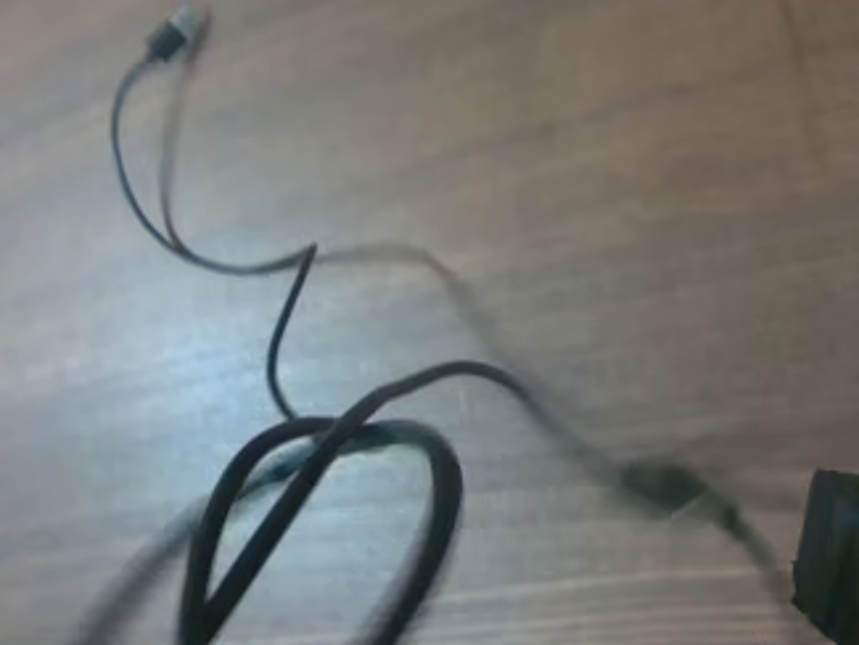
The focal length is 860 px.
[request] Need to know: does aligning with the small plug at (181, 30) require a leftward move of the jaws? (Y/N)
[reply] Y.
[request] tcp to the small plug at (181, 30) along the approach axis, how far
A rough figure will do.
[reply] Around 39 cm.
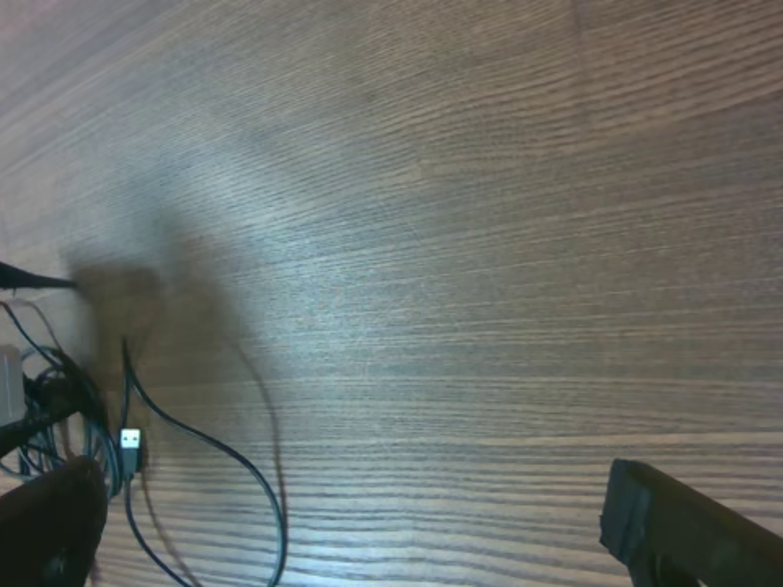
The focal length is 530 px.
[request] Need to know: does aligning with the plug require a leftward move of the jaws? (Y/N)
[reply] Y.
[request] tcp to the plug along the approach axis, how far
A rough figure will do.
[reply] Around 22 cm.
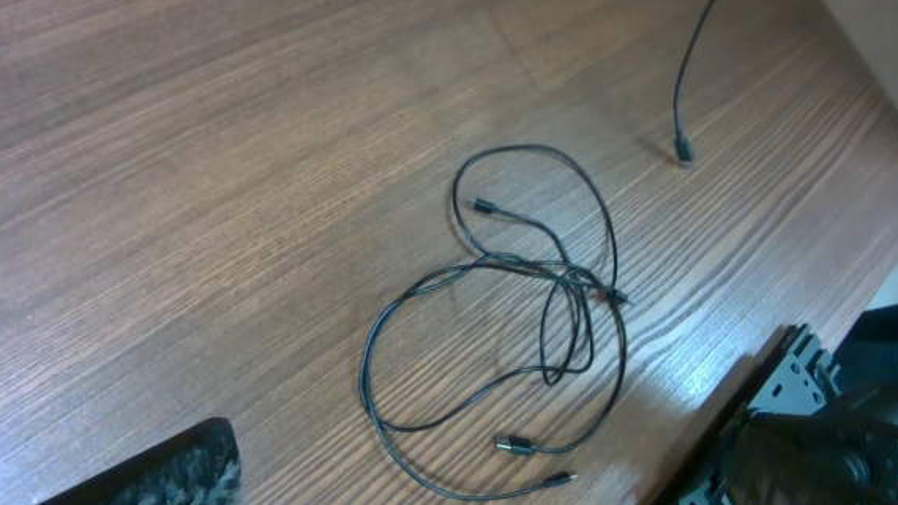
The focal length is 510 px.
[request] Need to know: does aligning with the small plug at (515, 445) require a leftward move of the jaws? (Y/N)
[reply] N.
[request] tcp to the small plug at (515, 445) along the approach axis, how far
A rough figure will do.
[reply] Around 23 cm.
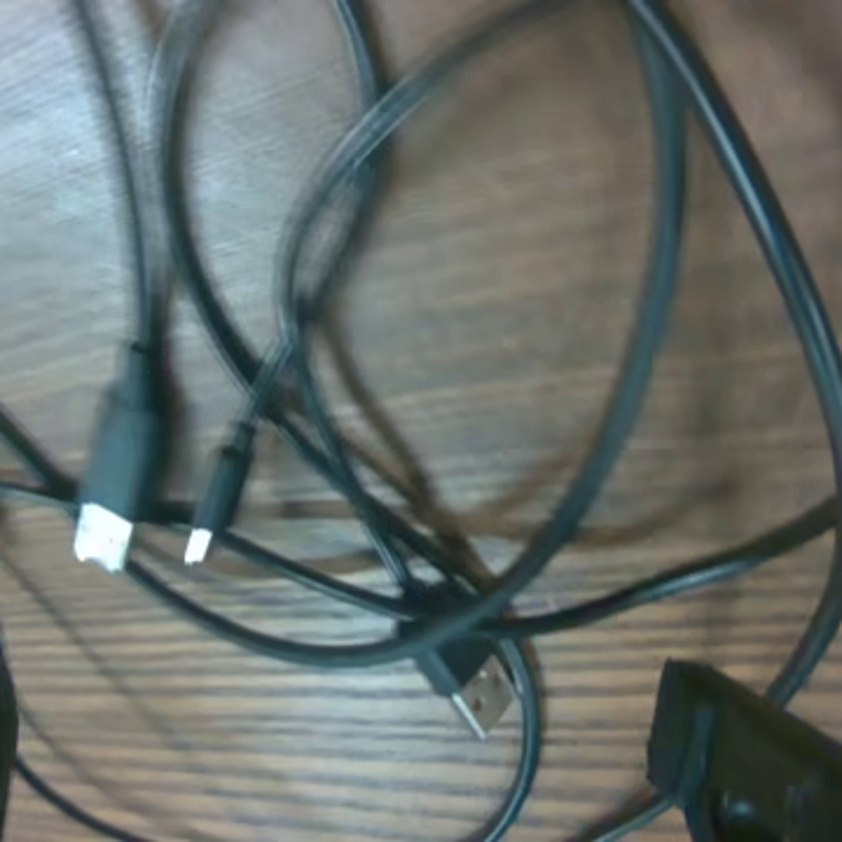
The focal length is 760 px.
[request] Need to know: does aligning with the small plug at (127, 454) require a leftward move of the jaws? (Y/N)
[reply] Y.
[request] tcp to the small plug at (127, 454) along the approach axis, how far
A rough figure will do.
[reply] Around 6 cm.
